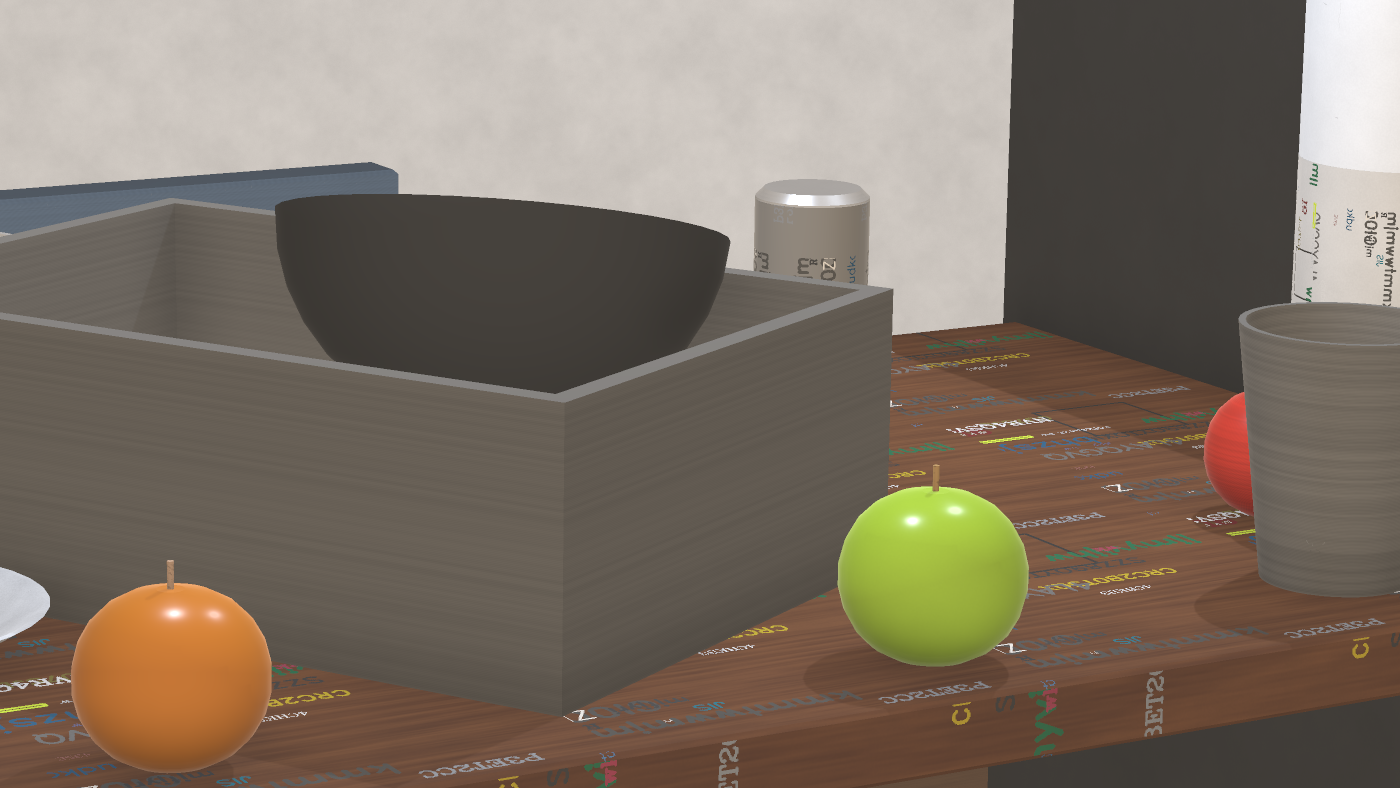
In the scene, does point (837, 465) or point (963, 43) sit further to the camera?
point (963, 43)

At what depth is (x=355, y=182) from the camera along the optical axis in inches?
140.71

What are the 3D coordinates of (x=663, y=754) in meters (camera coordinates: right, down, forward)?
(-0.013, 0.131, 1.454)

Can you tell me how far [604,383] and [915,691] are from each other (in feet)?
0.56

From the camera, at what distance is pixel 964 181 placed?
14.206 ft

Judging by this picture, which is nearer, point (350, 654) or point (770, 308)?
point (350, 654)

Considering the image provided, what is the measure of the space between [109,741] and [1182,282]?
2.750 ft

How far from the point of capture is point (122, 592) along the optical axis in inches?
62.32

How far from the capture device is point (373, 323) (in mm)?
1590

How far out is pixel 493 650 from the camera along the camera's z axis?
1.50m

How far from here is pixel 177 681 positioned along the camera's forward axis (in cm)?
138.1

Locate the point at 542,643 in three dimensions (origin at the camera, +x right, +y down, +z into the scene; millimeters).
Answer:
(-59, 93, 1485)

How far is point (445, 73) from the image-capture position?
427.1 cm

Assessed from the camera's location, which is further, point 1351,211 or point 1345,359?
point 1351,211

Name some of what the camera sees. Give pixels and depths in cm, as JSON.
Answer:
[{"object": "cup", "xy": [1324, 445], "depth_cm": 164.5}]

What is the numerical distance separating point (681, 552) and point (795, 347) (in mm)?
110

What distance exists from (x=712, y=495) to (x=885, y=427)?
0.480ft

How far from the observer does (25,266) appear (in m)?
1.76
